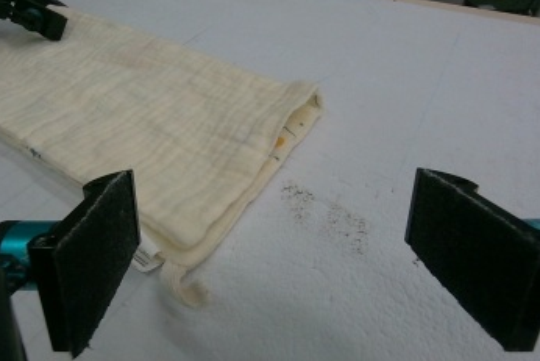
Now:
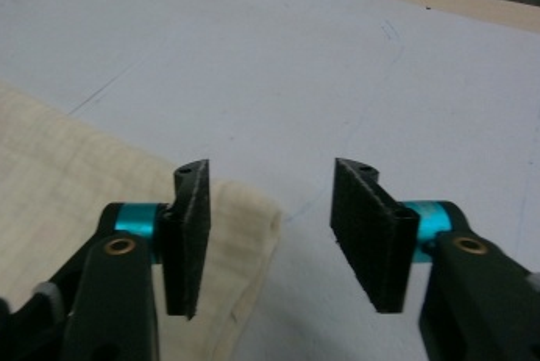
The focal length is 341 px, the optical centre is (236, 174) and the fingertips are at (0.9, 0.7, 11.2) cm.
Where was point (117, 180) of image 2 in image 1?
[229, 79]
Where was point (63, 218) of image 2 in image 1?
[194, 93]
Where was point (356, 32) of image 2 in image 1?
[350, 11]
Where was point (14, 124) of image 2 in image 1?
[165, 51]
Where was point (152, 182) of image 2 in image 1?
[251, 81]
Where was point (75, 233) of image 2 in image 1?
[201, 100]
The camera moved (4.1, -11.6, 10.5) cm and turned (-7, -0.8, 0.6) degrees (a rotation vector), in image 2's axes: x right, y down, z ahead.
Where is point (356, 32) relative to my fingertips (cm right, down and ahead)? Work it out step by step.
Match in image 1: (350, 11)
Lens distortion: small
Corrected for the turn = (350, 11) rotated by (7, 0.8, -0.6) degrees = (362, -46)
Shift in y = -46 - 32 = -78 px
Pixels from centre = -46 - 174 = -220 px
Depth = (focal length * move down - pixels from centre * move ahead) / shift = (341 * (-11.6) - (-220) * 10.5) / (-78) = (-3955.6 - (-2310)) / (-78) = -1645.6 / (-78) = 21.1 cm
Right of the camera = (x - centre x) * depth / focal length = (356 - 236) * 21.1 / 341 = 7.4 cm
Down from the camera = (y - centre y) * depth / focal length = (32 - 174) * 21.1 / 341 = -8.8 cm
Offset = (right, down, depth) - fingertips = (7.4, -8.8, 21.1) - (0.9, 0.7, 11.2) = (6.5, -9.5, 9.9) cm
Between the fingers? no
